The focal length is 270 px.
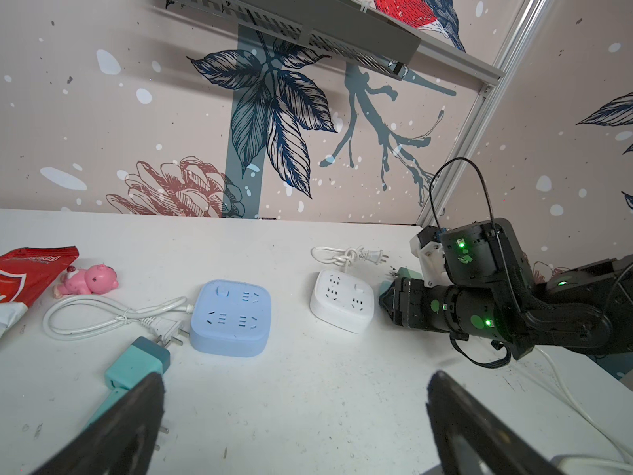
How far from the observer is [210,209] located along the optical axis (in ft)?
1.92

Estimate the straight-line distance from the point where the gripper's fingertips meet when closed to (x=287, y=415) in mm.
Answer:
234

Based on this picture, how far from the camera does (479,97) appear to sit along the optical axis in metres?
0.75

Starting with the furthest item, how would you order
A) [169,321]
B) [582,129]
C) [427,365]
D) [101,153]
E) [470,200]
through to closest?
[470,200], [582,129], [101,153], [427,365], [169,321]

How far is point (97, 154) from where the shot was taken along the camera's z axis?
442mm

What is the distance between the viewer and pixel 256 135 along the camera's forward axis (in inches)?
21.93

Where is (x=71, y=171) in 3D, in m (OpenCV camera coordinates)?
(-0.435, -0.109, 0.435)

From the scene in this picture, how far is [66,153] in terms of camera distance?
16.55 inches

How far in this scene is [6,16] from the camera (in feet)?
1.05

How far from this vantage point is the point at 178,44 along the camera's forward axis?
0.42 meters

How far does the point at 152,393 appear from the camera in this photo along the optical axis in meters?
0.09

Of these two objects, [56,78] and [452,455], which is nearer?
[452,455]

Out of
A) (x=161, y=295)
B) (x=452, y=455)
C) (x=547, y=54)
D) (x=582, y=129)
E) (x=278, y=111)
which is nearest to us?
(x=452, y=455)

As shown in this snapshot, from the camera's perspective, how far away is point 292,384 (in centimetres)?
31.8

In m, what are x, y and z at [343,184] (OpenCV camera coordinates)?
(0.070, -0.135, 0.724)

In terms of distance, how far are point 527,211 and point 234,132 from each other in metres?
0.70

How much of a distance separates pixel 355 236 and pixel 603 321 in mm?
478

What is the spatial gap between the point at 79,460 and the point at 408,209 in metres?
0.90

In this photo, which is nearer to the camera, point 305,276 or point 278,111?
point 305,276

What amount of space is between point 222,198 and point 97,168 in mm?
233

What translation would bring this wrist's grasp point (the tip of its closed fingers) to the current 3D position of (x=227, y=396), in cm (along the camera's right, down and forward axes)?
(-8.8, 11.0, 18.9)

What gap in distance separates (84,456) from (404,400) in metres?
0.36

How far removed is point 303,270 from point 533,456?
1.475 ft

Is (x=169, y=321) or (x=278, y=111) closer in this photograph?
(x=169, y=321)

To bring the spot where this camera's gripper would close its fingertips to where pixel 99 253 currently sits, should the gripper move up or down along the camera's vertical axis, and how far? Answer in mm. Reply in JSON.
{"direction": "up", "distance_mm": 26}

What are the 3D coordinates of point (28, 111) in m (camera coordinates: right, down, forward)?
(-0.450, -0.185, 0.374)

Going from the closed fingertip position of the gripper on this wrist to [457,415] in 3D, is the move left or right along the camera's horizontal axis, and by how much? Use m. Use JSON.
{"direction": "right", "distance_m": 0.049}
